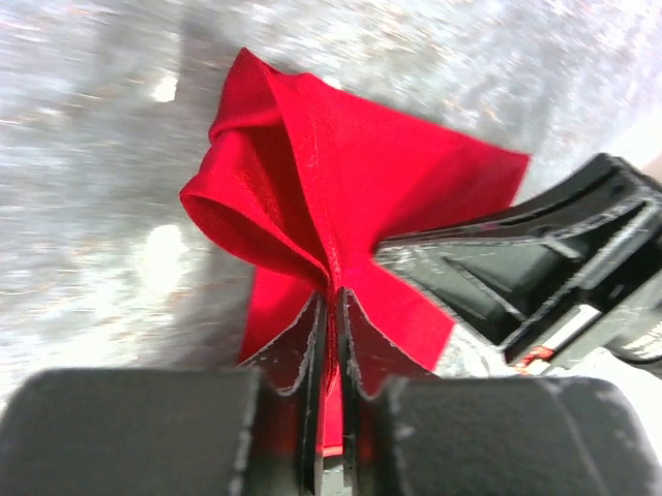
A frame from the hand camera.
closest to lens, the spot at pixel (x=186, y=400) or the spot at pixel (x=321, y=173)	the spot at pixel (x=186, y=400)
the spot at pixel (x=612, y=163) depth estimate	18.1 centimeters
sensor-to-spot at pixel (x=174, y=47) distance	13.0 centimeters
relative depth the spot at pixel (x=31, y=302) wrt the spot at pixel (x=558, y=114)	-12.8 centimeters
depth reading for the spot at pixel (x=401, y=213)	21.9 centimeters
